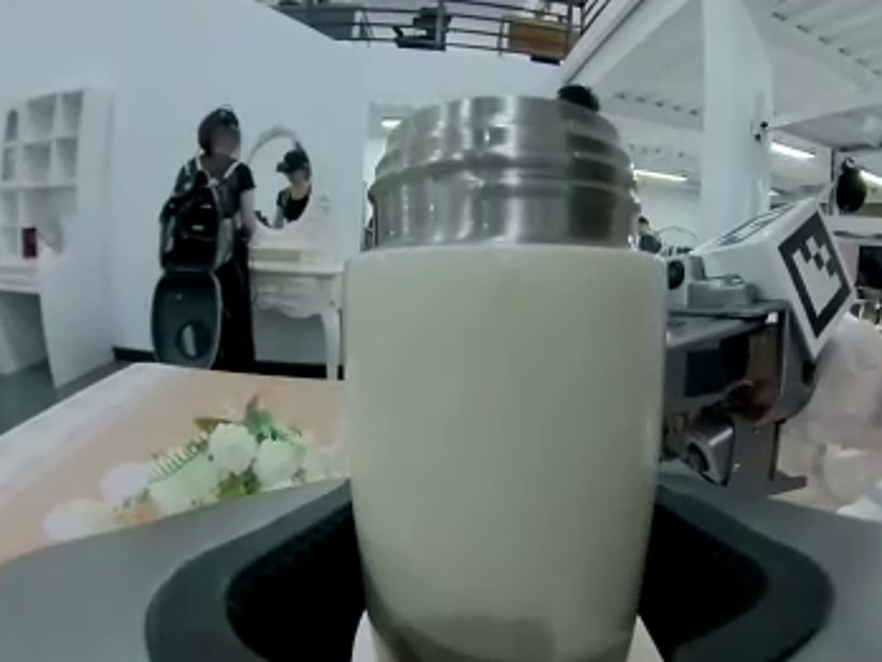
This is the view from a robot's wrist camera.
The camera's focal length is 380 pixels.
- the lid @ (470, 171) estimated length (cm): 6.0
